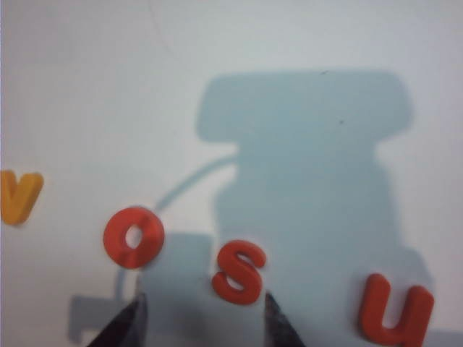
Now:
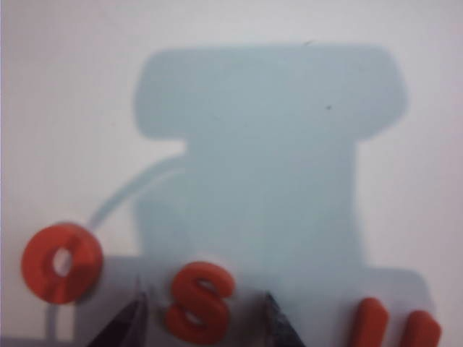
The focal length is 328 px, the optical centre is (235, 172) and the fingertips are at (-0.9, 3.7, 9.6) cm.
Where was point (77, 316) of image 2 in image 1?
[141, 280]
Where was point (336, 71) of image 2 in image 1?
[348, 92]
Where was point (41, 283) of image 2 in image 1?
[117, 252]
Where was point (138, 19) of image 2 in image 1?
[197, 51]
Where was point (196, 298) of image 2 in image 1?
[236, 267]
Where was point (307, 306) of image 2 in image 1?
[325, 279]
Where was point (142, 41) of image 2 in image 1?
[200, 69]
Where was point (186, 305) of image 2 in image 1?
[229, 273]
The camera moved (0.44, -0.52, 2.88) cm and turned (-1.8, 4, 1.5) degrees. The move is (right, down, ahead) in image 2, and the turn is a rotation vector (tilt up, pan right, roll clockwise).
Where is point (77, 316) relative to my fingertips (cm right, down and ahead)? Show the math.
In image 1: (141, 280)
Lens distortion: small
With the camera's turn undone = (141, 280) rotated by (1.8, -4, -1.5) degrees = (120, 274)
Shift in x = 120 - 77 = 43 px
Pixels from centre = 120 - 235 = -115 px
Depth = (focal length * move right - pixels from centre * move ahead) / shift = (328 * 0.44 - (-115) * 2.88) / 43 = (144.32 - (-331.2)) / 43 = 475.52 / 43 = 11.1 cm
Right of the camera = (x - centre x) * depth / focal length = (77 - 235) * 11.1 / 328 = -5.3 cm
Down from the camera = (y - centre y) * depth / focal length = (316 - 172) * 11.1 / 328 = 4.9 cm
Offset = (right, down, depth) - fingertips = (-5.3, 4.9, 11.1) - (-0.9, 3.7, 9.6) = (-4.4, 1.2, 1.5) cm
Between the fingers? maybe
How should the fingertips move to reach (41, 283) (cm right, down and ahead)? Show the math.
In image 1: (117, 252)
Lens distortion: small
With the camera's turn undone = (117, 252) rotated by (1.8, -4, -1.5) degrees = (93, 247)
Shift in x = 93 - 41 = 52 px
Pixels from centre = 93 - 235 = -142 px
Depth = (focal length * move right - pixels from centre * move ahead) / shift = (328 * 0.44 - (-142) * 2.88) / 52 = (144.32 - (-408.96)) / 52 = 553.28 / 52 = 10.6 cm
Right of the camera = (x - centre x) * depth / focal length = (41 - 235) * 10.6 / 328 = -6.3 cm
Down from the camera = (y - centre y) * depth / focal length = (283 - 172) * 10.6 / 328 = 3.6 cm
Offset = (right, down, depth) - fingertips = (-6.3, 3.6, 10.6) - (-0.9, 3.7, 9.6) = (-5.4, -0.1, 1.0) cm
Between the fingers? no
